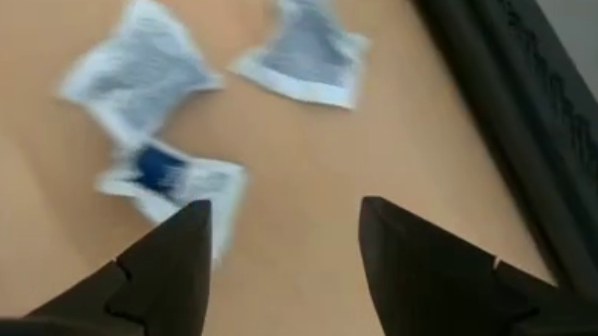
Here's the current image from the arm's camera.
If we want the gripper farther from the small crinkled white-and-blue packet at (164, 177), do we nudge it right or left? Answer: right
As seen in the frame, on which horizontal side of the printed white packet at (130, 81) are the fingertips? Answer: right
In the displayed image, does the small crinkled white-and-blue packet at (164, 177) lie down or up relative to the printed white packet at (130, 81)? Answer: down
